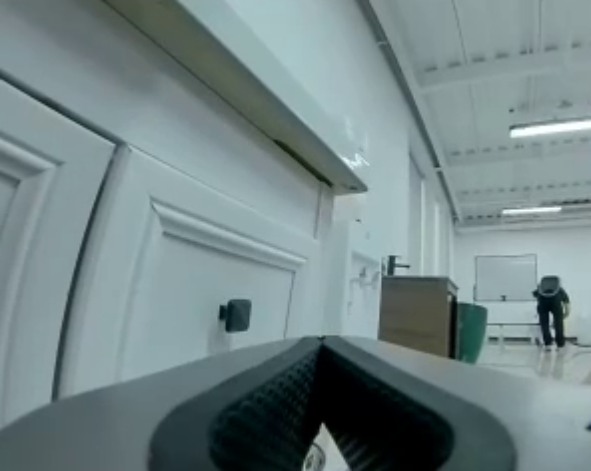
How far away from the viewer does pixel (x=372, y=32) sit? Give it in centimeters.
Approximately 221.8 cm.

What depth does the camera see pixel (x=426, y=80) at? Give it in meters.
2.701 m.

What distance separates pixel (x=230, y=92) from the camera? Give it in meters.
Approximately 0.272 m.

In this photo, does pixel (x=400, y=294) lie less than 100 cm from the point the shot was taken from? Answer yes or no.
No

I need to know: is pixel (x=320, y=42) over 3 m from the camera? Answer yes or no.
No

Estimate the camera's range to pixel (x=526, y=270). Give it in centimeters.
Looks like 475.4 cm.

